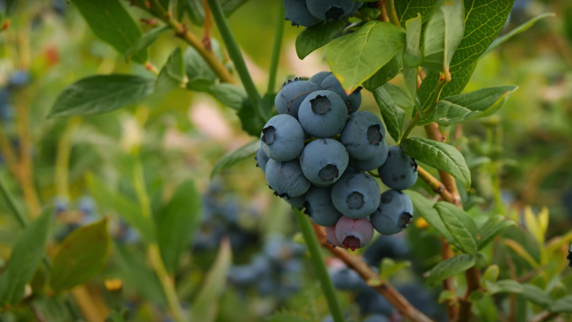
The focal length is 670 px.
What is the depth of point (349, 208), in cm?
21.7
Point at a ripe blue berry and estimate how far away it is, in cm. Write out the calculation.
Location: (363, 136)
Edge pixels: (363, 111), (363, 159)
Apparent size = 159 - 111 = 48 px
Real size ~ 1.5 cm
Distance from the camera = focal length * real size / apparent size = 670 * 1.5 / 48 = 20.9 cm
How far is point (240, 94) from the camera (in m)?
0.262
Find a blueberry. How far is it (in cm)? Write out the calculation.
Location: (324, 161)
Edge pixels: (306, 177), (342, 145)
Apparent size = sqrt((342 - 306)**2 + (177 - 145)**2) = 48 px
Real size ~ 1.5 cm
Distance from the camera = focal length * real size / apparent size = 670 * 1.5 / 48 = 20.9 cm
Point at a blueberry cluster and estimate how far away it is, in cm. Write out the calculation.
Location: (334, 161)
Edge pixels: (280, 90), (390, 233)
Apparent size = sqrt((390 - 280)**2 + (233 - 90)**2) = 180 px
Real size ~ 5.8 cm
Distance from the camera = focal length * real size / apparent size = 670 * 5.8 / 180 = 21.6 cm
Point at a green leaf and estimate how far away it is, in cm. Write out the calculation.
Location: (101, 95)
Edge pixels: (51, 106), (154, 82)
Apparent size = sqrt((154 - 51)**2 + (106 - 82)**2) = 106 px
Real size ~ 4.4 cm
Distance from the camera = focal length * real size / apparent size = 670 * 4.4 / 106 = 27.8 cm
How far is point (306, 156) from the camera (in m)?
0.209
